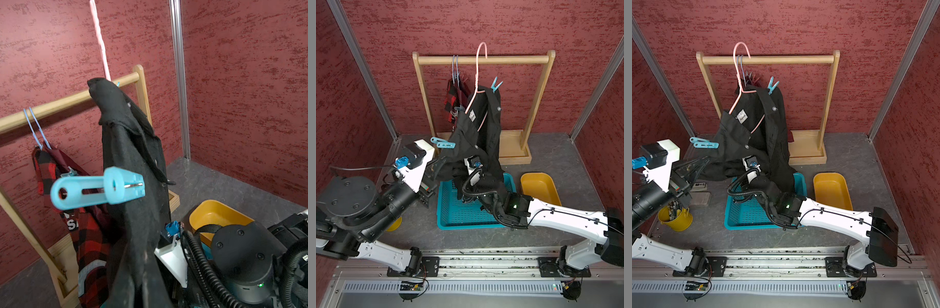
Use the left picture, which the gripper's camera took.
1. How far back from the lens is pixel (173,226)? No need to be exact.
The camera is 25 centimetres from pixel (173,226).
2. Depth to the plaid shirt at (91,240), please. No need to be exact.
The plaid shirt at (91,240) sits about 37 centimetres away.
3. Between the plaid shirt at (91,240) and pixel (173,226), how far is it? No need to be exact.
I'd say 22 centimetres.
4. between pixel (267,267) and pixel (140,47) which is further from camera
Pixel (140,47) lies farther out.
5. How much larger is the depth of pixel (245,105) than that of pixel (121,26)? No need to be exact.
Roughly 11 centimetres farther from the camera.
